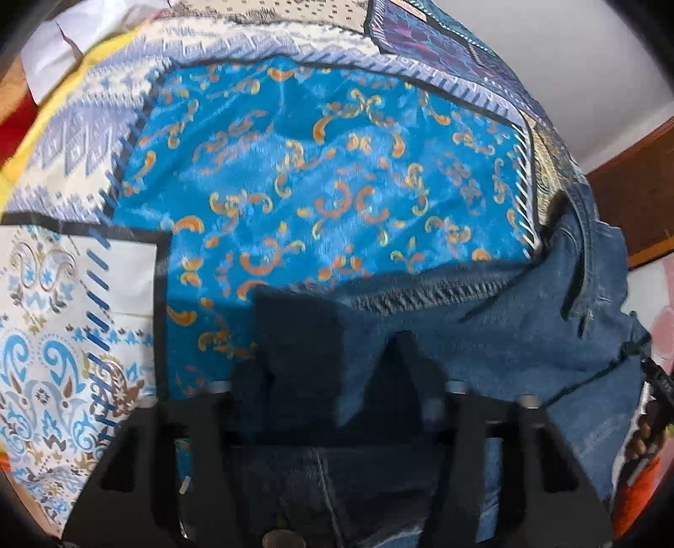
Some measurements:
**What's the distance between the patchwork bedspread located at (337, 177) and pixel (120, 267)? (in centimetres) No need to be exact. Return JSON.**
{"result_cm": 12}

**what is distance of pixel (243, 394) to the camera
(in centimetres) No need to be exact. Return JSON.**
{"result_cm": 8}

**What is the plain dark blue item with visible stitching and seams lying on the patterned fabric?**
It looks like a piece of denim clothing.

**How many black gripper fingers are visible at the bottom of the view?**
There are two black gripper fingers.

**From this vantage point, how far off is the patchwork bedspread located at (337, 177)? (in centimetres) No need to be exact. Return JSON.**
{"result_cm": 13}

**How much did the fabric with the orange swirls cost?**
I can't tell its price from the photo.

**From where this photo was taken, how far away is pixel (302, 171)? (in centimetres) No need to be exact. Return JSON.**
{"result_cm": 12}

